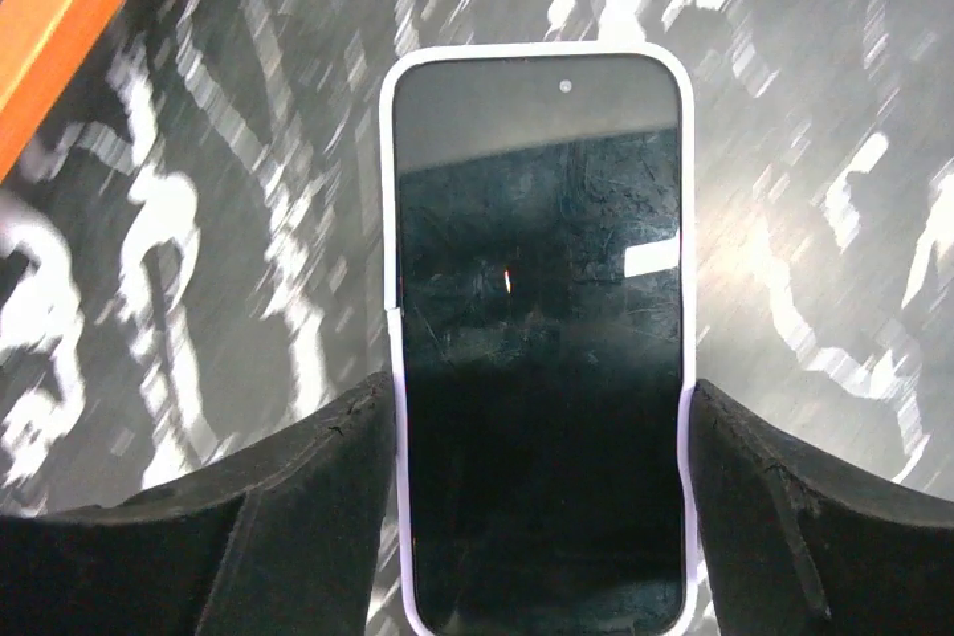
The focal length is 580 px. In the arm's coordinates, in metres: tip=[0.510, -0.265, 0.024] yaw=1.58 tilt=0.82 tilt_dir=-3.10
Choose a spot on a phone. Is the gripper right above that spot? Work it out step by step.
Phone: pixel (539, 131)
Where the gripper would land: (542, 391)
Error right in the image ~ 0.000 m
Error up in the image ~ 0.067 m
Image right, in the arm's axes = (cos(yaw), sin(yaw)) = (cos(1.58), sin(1.58)) = (-0.009, 1.000)
Image up, in the arm's axes = (-sin(yaw), cos(yaw)) = (-1.000, -0.009)
Move = error right * image right + error up * image up = 0.000 * (-0.009, 1.000) + 0.067 * (-1.000, -0.009) = (-0.067, -0.001) m
Goal = tip + move = (0.510, -0.265) + (-0.067, -0.001) = (0.443, -0.266) m
Distance to move = sqrt((-0.067)**2 + (-0.001)**2) = 0.067 m
Lined up (within 0.02 m)? 0.067 >= 0.02, so no
